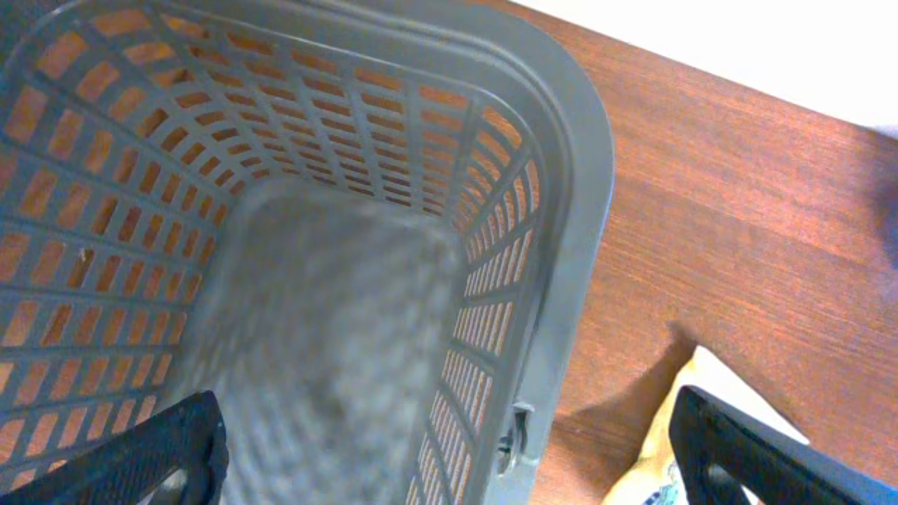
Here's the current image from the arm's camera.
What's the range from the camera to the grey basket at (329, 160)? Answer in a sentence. From the look of it, the grey basket at (329, 160) is 36.9 cm from the camera.
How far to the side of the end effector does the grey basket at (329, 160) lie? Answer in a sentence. The TCP must translate sideways to align with the grey basket at (329, 160), by 9.8 cm to the left.
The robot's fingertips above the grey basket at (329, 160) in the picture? No.
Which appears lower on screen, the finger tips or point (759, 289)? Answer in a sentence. In the image, the finger tips appear lower than point (759, 289).
